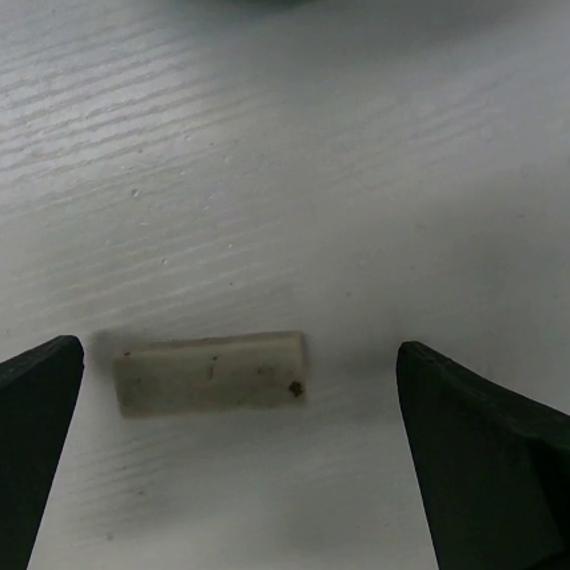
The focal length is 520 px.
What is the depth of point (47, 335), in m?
0.157
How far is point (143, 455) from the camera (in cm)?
16.3
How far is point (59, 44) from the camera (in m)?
0.140
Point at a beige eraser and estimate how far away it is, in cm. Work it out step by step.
Location: (250, 371)
Endpoints: (116, 384), (305, 367)
Span in pixels = sqrt((305 - 116)^2 + (384 - 367)^2) = 190 px
True span ≈ 5.4 cm
Distance = focal length * true span / span in pixels = 520 * 5.4 / 190 = 14.8 cm
